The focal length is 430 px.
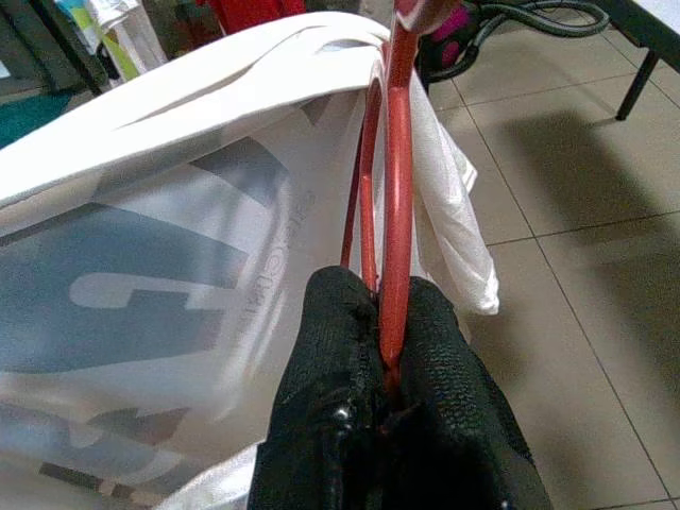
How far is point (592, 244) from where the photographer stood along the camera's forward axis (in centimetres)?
95.0

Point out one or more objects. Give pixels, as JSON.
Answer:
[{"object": "printed shirt", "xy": [160, 267]}]

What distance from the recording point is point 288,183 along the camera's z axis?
16.7 centimetres

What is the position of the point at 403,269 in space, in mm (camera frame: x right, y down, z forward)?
(10, 3, 69)

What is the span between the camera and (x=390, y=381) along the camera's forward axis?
0.07 m

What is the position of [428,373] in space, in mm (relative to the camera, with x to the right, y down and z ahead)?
(13, 18, 62)

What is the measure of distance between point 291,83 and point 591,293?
0.95m

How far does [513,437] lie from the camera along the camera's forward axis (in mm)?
60

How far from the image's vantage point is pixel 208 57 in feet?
0.39

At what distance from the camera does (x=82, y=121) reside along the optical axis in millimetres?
109

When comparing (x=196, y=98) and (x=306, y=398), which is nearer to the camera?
(x=306, y=398)

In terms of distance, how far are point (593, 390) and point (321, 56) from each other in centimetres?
88.9

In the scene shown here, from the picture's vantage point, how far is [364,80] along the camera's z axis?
132 mm

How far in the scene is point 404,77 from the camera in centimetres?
7.4

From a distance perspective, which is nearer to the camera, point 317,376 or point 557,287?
point 317,376

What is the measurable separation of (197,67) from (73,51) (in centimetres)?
101.1

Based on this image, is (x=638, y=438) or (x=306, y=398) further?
(x=638, y=438)
